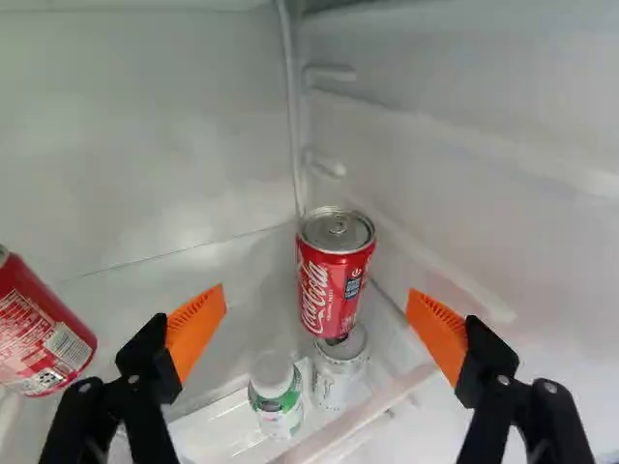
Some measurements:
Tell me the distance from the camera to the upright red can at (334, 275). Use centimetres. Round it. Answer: 15 cm
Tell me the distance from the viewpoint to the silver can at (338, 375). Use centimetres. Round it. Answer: 21 cm
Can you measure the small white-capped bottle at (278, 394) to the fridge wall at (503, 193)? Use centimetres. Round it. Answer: 23 cm
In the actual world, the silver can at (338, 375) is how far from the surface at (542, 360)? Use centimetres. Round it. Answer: 15 cm
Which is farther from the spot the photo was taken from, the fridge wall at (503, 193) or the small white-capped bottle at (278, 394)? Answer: the small white-capped bottle
